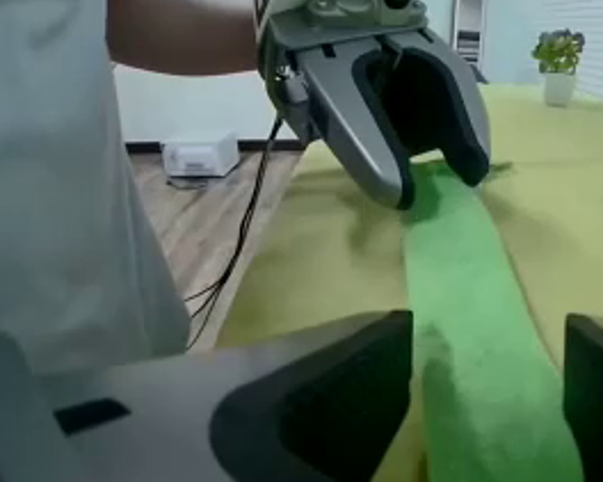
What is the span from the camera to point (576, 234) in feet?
0.583

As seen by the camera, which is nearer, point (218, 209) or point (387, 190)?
point (387, 190)

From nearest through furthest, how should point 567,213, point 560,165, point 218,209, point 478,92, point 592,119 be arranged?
point 478,92, point 567,213, point 560,165, point 592,119, point 218,209

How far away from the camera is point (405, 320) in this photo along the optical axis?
0.369 ft

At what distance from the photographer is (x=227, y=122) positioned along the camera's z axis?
269.4 cm

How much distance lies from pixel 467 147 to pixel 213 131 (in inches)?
104.29

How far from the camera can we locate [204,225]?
1.948 meters

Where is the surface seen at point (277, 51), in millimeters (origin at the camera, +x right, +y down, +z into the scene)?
(-20, -100, 181)

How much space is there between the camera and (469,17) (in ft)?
6.345

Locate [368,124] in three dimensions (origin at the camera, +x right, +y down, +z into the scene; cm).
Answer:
(2.9, -5.5, 15.9)

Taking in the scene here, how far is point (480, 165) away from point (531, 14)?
113.6 cm

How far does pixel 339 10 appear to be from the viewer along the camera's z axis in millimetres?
172

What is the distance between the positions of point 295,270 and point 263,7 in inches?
5.97

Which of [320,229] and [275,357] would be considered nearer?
[275,357]

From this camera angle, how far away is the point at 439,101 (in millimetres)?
184

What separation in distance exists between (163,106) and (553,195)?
298.8 centimetres

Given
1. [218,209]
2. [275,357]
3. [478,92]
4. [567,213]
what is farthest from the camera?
[218,209]

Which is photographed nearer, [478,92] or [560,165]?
[478,92]

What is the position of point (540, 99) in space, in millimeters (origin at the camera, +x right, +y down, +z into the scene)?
(465, -280, 539)

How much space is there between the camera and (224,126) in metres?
2.715

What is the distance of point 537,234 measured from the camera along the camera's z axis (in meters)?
0.188

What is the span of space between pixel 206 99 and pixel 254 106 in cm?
37.6

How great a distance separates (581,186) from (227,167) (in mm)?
2428
